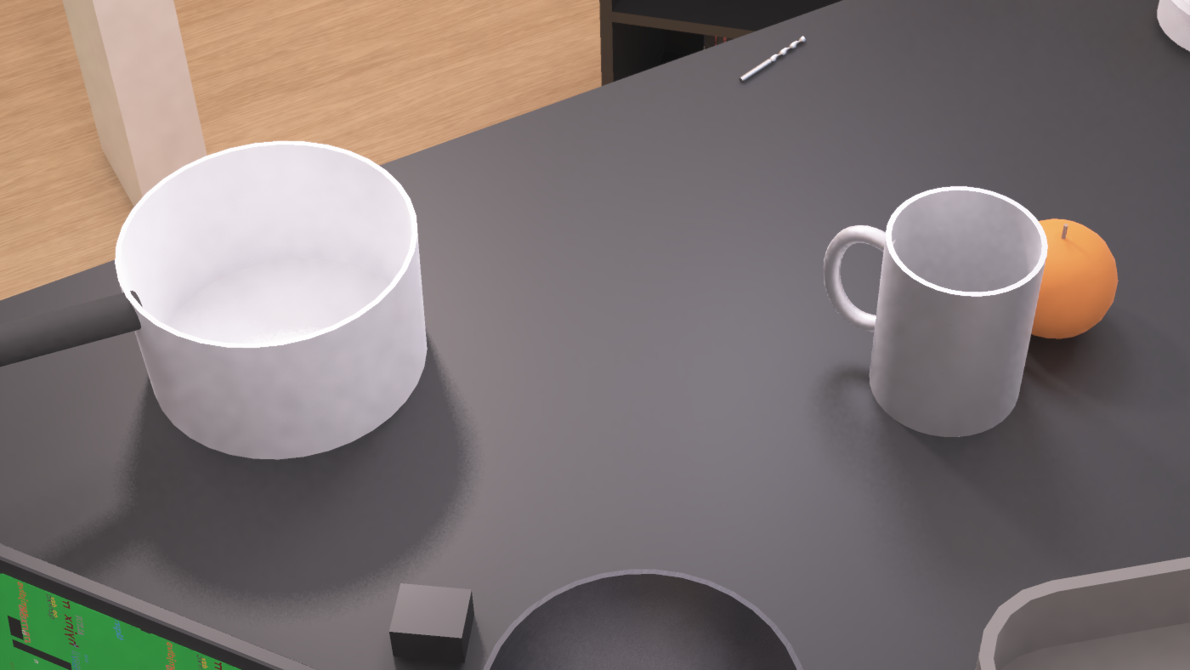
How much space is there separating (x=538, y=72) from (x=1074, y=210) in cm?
169.5

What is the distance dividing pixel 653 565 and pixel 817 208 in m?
0.304

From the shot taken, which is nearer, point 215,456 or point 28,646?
point 28,646

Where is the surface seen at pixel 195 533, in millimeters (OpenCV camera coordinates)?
(-220, 110, 1073)

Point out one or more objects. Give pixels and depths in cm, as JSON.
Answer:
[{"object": "block", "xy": [432, 622], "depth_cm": 100.0}]

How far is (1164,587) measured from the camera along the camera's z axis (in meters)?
0.986

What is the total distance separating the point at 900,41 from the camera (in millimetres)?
1365

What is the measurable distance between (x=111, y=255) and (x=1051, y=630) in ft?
6.094

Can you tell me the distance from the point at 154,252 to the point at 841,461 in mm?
420

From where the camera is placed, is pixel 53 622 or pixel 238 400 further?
pixel 238 400

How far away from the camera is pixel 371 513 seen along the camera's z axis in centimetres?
108.0

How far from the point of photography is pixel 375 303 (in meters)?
1.060

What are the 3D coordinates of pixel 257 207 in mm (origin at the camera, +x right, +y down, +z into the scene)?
(-206, -77, 1185)

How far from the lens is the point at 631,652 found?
3.271 feet

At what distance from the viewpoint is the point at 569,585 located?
3.232 ft

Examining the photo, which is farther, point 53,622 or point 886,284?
point 886,284

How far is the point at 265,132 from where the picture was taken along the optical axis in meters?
2.780

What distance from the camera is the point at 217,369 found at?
1056 mm
